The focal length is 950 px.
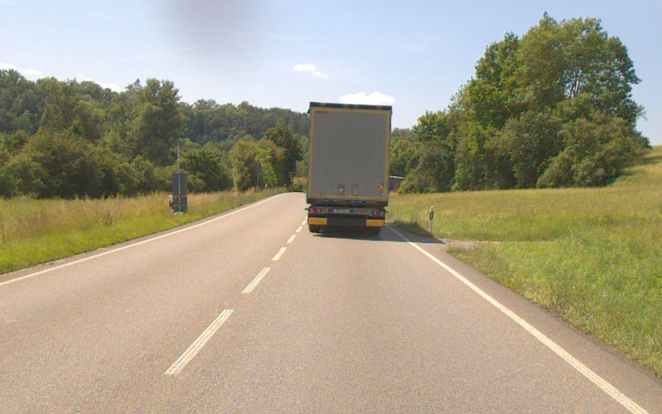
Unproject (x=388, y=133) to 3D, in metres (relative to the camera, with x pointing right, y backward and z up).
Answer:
(1.71, -28.22, 2.08)

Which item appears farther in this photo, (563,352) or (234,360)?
(563,352)

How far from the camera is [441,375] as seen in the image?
25.8 feet

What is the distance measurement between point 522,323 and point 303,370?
3883mm

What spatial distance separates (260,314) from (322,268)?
21.6 ft

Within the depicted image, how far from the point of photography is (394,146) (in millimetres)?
28967

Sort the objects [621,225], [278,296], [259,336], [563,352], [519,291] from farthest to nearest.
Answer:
[621,225] > [519,291] > [278,296] > [259,336] > [563,352]

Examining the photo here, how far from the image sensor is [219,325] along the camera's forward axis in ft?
34.9

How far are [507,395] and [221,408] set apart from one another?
7.07 feet

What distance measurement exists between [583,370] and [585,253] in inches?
525

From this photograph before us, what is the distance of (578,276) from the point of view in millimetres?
16407

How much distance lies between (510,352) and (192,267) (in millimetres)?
9584

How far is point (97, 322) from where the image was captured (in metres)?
10.6

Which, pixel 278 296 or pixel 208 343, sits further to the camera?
pixel 278 296

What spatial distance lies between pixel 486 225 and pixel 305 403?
29870 millimetres

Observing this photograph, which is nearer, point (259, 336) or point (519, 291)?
point (259, 336)

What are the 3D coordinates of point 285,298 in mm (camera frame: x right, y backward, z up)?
(-628, -13109, -1205)

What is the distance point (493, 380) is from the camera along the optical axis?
776 cm

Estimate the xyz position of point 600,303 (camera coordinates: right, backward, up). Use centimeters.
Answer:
(363, -1256, -123)

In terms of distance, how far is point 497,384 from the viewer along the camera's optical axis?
7.57 meters

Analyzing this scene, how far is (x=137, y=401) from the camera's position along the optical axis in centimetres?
694

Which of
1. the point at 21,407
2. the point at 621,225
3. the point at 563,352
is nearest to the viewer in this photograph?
the point at 21,407

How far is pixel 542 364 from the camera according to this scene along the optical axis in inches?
333
